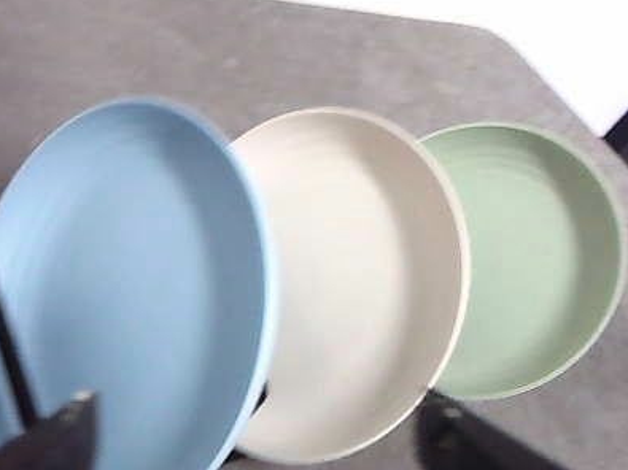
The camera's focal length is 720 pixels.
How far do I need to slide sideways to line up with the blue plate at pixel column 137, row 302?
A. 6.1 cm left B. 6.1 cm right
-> A. 6.1 cm left
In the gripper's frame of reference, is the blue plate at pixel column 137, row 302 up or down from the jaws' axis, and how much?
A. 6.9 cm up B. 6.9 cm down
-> B. 6.9 cm down
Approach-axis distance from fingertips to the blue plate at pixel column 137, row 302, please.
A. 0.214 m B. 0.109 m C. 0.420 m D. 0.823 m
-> A. 0.214 m
